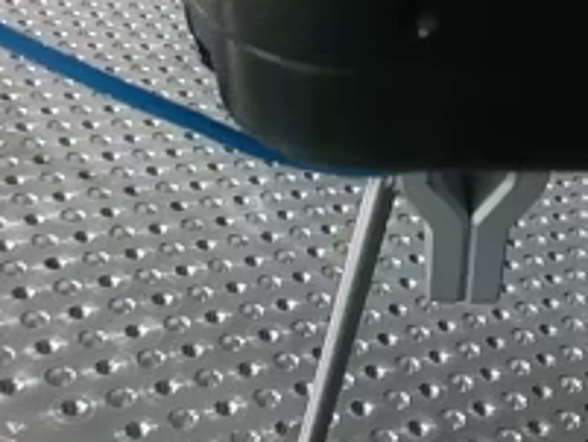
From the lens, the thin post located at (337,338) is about 24 centimeters away.
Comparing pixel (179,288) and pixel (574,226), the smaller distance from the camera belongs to pixel (179,288).
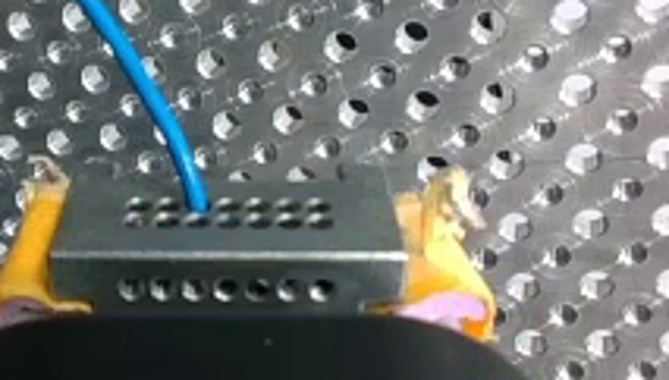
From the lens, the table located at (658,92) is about 25 centimeters away.
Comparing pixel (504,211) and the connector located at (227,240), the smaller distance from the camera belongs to the connector located at (227,240).
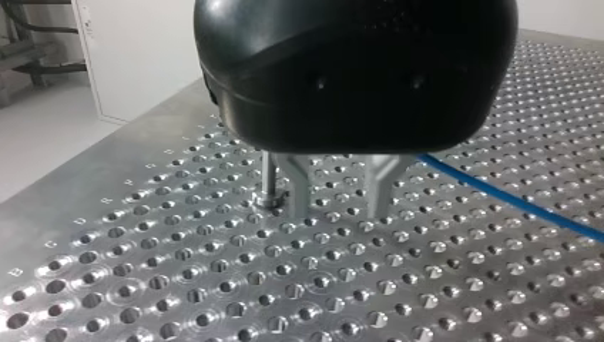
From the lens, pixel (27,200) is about 24 centimeters away.
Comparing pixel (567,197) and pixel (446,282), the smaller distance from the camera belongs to pixel (446,282).
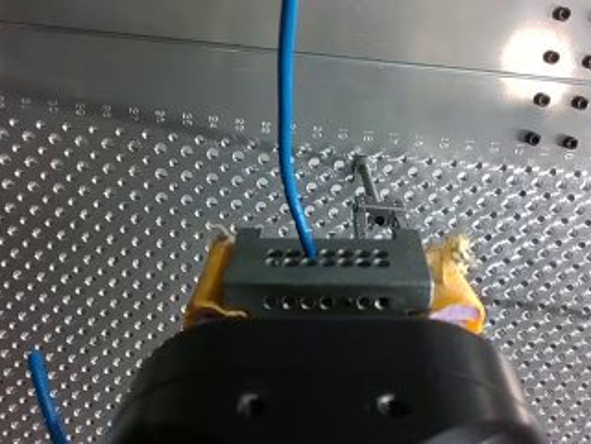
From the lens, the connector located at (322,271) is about 12 centimeters away.
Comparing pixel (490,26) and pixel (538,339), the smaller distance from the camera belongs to pixel (490,26).
